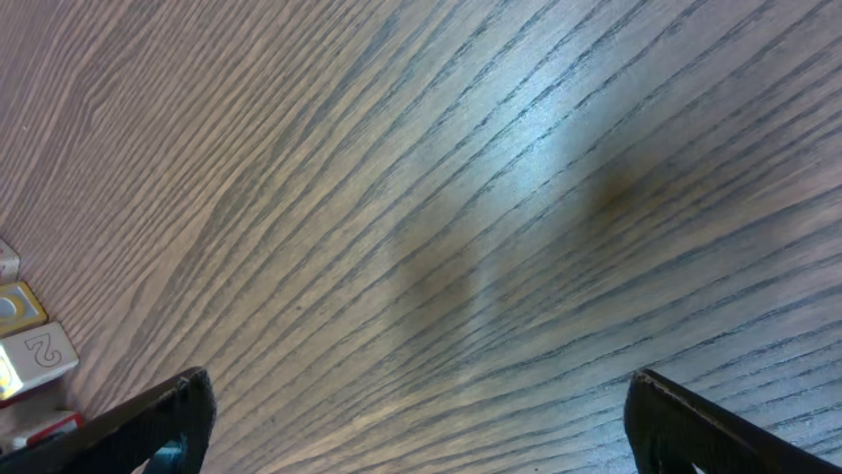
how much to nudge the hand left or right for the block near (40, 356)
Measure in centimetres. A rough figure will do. left by 22
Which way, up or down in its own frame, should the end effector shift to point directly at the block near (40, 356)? down
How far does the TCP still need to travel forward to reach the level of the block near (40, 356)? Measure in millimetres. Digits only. 124
